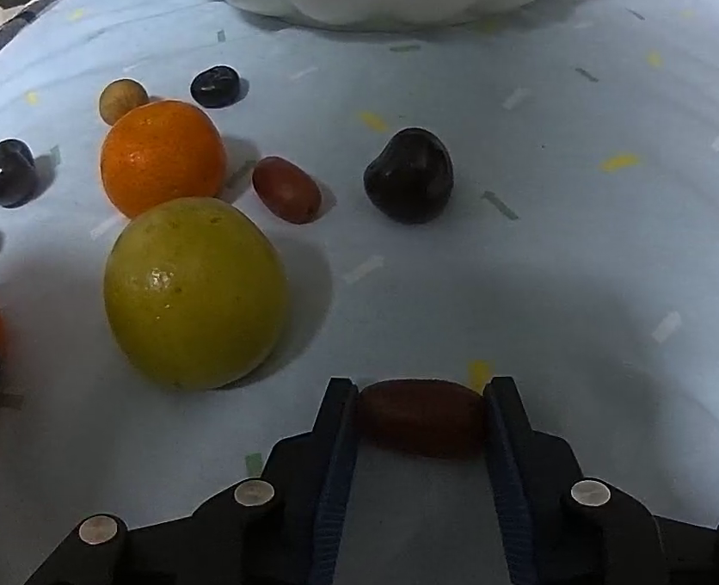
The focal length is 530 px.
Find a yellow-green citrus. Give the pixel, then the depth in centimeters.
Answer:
[195, 292], 11.6 centimeters

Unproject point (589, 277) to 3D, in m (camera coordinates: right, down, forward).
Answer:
(0.070, -0.004, 0.152)

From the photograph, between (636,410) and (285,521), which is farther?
(636,410)

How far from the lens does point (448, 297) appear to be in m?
0.15

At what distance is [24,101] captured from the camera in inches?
9.36

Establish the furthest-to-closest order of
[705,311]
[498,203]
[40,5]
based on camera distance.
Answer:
[40,5]
[498,203]
[705,311]

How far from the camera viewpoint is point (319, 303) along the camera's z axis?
15.4 centimetres

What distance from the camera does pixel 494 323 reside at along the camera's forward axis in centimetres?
14.6

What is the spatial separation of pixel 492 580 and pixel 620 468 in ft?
0.14

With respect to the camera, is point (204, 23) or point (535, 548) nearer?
point (535, 548)

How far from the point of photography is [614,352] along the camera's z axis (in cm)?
13.6

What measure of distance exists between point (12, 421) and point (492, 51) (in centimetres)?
25.5

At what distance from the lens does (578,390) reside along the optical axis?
5.16 inches

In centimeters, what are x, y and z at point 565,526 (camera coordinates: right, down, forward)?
(3.0, 3.6, 7.1)

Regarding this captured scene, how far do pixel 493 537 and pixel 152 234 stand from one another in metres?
0.10

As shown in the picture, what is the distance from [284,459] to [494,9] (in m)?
0.24

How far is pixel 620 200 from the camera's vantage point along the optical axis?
170mm

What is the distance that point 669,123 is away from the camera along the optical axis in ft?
0.65

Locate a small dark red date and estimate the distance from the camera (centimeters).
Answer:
(419, 420), 11.4 centimeters
